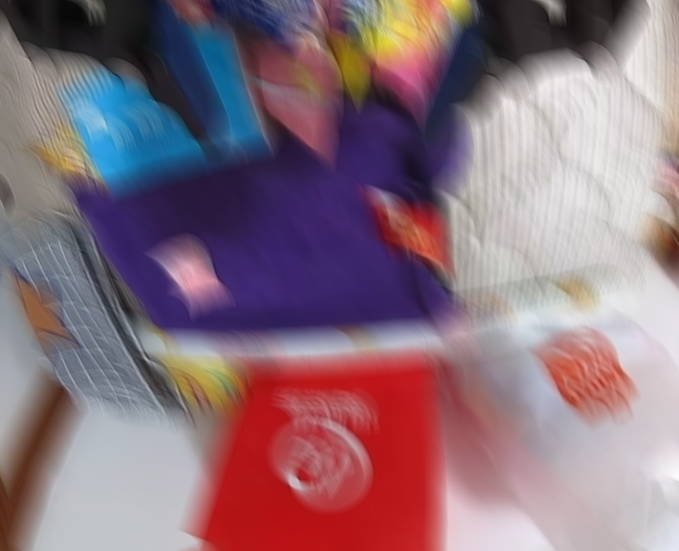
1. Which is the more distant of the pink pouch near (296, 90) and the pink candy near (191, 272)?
the pink candy
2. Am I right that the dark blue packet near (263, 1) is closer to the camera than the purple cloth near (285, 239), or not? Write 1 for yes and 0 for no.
1
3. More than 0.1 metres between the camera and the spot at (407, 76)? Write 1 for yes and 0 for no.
1
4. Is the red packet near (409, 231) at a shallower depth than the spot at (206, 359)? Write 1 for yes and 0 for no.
1
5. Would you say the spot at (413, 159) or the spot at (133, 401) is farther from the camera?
the spot at (133, 401)
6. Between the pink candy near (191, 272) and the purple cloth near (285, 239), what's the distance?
0.107 metres
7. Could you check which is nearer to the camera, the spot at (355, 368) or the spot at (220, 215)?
the spot at (220, 215)
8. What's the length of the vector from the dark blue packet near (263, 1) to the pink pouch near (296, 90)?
0.058 metres
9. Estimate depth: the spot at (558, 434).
0.234 metres
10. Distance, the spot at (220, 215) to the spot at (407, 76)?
0.211 metres
